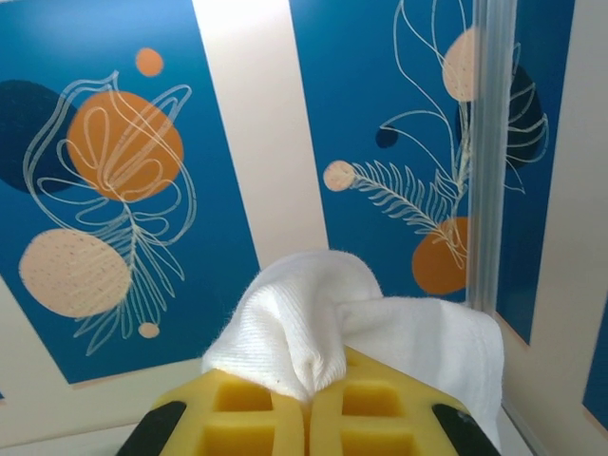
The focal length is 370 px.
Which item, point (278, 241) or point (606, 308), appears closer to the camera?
point (606, 308)

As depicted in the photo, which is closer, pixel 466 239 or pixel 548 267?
pixel 548 267

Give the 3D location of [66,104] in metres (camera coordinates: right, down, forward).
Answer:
(-0.325, -0.171, 0.509)

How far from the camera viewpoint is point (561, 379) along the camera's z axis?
1.767 feet

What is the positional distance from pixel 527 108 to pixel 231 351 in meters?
0.57

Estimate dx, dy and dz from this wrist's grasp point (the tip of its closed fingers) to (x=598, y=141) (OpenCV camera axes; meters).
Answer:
(0.322, -0.129, 0.309)

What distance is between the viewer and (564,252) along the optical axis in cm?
48.7

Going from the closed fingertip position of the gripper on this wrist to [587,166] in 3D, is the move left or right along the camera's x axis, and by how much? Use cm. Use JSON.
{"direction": "right", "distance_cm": 32.7}

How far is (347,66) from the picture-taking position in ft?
1.73

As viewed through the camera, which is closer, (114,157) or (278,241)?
(114,157)

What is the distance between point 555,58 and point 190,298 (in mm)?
638

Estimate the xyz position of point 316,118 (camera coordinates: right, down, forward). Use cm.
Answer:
(2.2, -16.2, 55.2)

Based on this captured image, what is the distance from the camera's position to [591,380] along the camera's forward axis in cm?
48.3

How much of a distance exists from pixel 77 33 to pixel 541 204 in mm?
660

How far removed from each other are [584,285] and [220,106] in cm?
53.4

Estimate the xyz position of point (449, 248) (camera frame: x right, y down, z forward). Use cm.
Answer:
(26.8, 3.7, 67.5)

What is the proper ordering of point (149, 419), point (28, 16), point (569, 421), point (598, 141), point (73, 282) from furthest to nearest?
point (73, 282) → point (569, 421) → point (28, 16) → point (598, 141) → point (149, 419)

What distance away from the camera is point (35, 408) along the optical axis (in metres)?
0.73

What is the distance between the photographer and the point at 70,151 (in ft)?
1.76

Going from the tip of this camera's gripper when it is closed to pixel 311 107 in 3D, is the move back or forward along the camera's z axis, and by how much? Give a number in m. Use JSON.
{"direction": "forward", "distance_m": 0.451}

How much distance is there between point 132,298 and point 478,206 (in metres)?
0.62

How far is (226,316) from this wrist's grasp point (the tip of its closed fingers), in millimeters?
621

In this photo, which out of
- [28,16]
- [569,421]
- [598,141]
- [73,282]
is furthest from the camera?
[73,282]

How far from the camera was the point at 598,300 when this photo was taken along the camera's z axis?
44.6 cm

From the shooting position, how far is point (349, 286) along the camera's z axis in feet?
0.31

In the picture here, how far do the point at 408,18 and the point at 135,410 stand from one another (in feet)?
2.82

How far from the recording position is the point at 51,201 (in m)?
0.56
